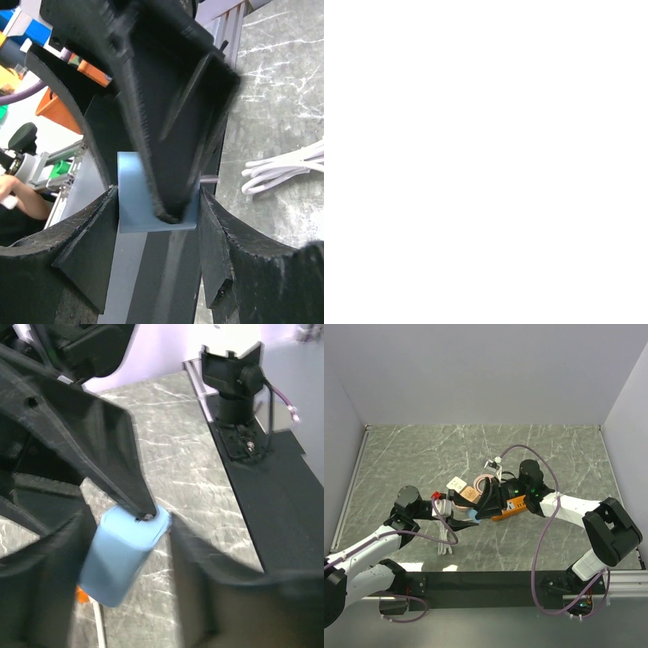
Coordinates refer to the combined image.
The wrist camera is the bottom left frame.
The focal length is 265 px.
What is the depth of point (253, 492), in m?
0.39
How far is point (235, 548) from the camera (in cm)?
34.2
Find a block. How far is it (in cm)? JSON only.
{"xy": [122, 560], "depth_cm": 11.8}
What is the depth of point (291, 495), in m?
0.37
